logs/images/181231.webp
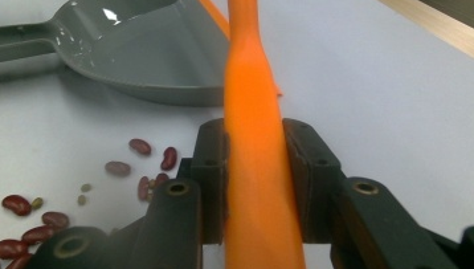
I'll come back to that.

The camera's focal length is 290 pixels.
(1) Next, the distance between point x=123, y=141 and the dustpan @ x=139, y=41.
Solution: 11.6 cm.
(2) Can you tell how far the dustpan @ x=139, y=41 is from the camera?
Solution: 25.6 cm.
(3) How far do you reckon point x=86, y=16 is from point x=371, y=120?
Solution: 24.3 cm.
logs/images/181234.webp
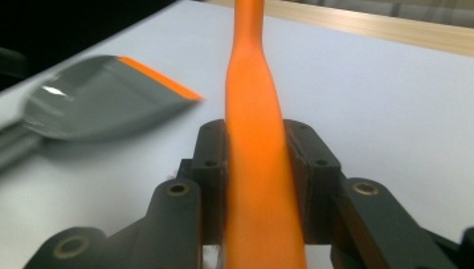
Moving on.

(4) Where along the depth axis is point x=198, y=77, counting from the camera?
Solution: 34.1 cm.
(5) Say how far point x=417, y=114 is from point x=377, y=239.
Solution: 23.2 cm.
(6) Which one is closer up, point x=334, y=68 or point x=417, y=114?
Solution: Point x=417, y=114.
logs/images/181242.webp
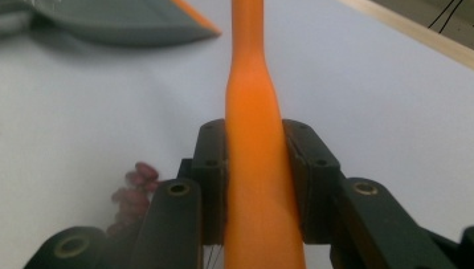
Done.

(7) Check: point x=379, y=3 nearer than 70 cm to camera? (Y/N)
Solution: N.
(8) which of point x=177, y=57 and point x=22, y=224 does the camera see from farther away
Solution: Point x=177, y=57.
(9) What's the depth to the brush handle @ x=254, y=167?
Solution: 7.6 cm.
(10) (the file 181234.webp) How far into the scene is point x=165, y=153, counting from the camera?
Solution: 25.9 cm.
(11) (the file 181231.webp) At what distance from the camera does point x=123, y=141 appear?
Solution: 18.3 cm.
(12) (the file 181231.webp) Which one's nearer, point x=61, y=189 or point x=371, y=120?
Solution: Point x=61, y=189.
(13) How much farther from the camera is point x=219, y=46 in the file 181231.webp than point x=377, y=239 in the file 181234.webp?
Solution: 19.6 cm.
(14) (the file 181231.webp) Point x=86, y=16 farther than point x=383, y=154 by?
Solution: 5.0 cm.
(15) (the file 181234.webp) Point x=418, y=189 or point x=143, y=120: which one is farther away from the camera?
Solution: Point x=143, y=120.
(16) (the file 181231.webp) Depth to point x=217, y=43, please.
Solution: 25.4 cm.
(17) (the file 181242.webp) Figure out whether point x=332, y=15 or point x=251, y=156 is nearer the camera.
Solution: Point x=251, y=156.
